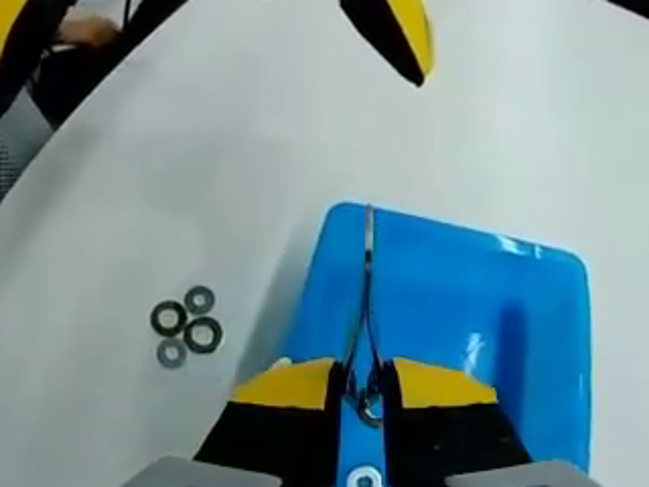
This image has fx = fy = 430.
The distance from pixel (388, 321) to the loose washers at (187, 323) is 4.0 inches.
From the viewpoint of this photo, pixel (268, 37) is 13.4 inches away.
The distance from the camera to the loose washers at (187, 323) is 8.2 inches.
In the depth comparison of pixel (538, 98) and pixel (605, 368), the closer one is pixel (605, 368).
Pixel (307, 242) sits 9.3 inches from the camera.
In camera coordinates, pixel (388, 321) has a depth of 8.4 inches.
